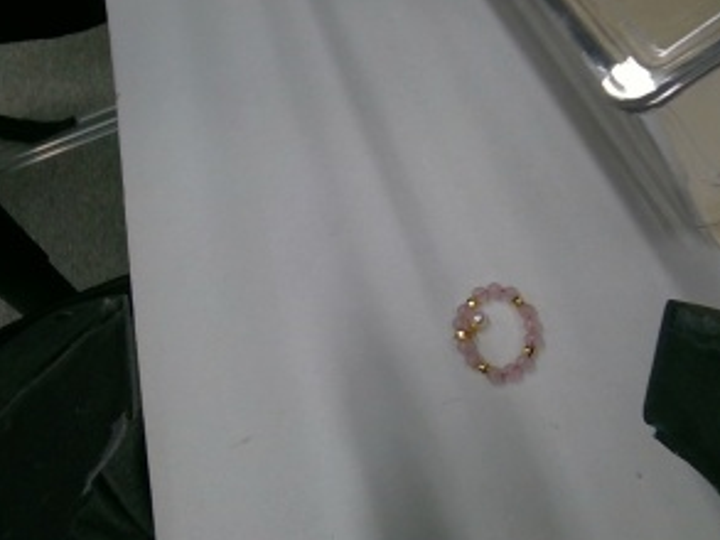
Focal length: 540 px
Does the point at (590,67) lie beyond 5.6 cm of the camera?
yep
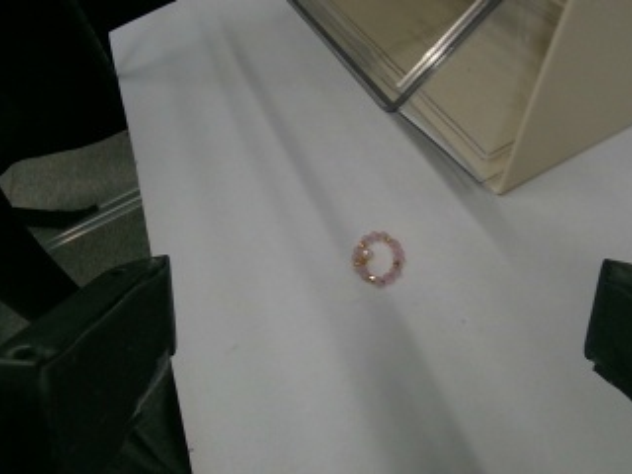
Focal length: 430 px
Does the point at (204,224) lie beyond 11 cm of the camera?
yep
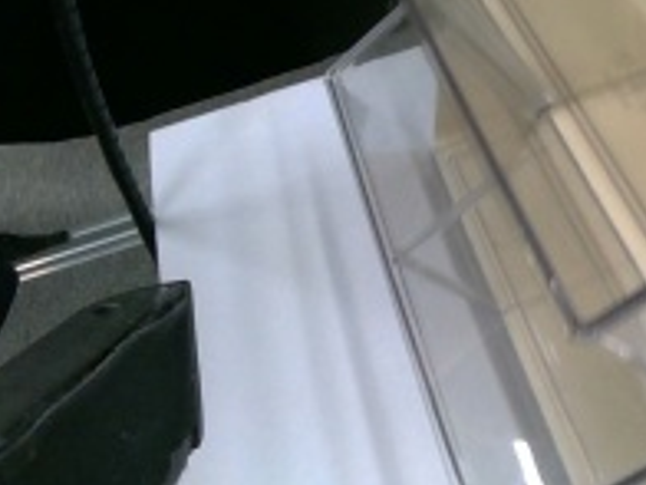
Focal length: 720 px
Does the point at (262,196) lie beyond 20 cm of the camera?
yep
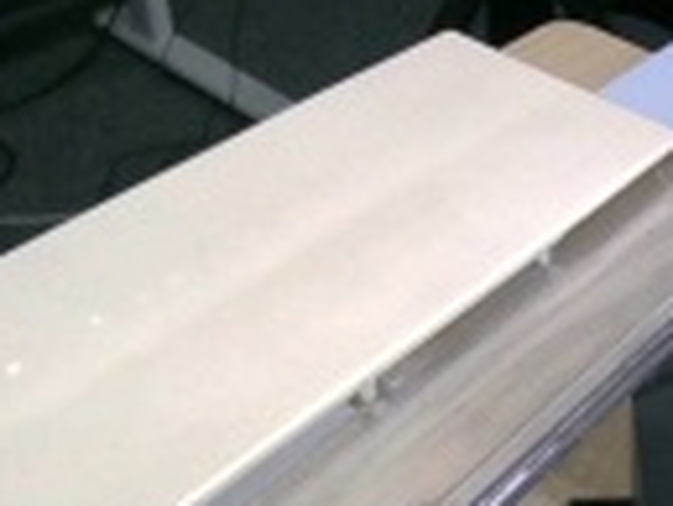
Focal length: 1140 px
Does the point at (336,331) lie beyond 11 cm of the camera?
yep
